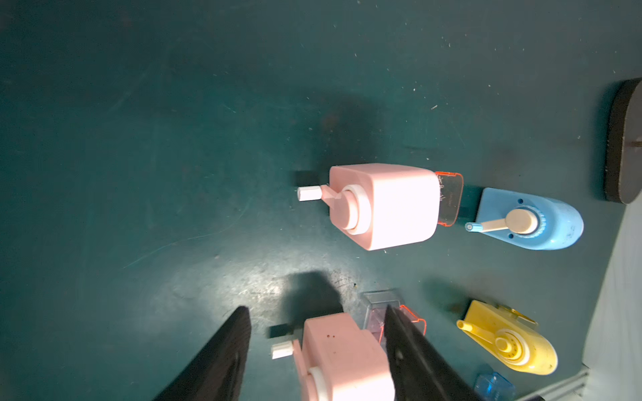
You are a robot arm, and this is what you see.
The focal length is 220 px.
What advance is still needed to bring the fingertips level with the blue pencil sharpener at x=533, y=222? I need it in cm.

Roughly 13.9 centimeters ahead of the tips.

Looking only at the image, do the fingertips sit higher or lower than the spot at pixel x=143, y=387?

In the image, the fingertips appear higher than the spot at pixel x=143, y=387.

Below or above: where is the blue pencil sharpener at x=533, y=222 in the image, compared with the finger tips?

The blue pencil sharpener at x=533, y=222 appears above the finger tips in the image.

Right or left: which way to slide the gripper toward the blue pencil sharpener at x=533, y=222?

Right, no doubt.

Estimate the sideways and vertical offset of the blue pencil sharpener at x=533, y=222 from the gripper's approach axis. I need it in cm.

It's 22.9 centimeters right and 4.3 centimeters down.

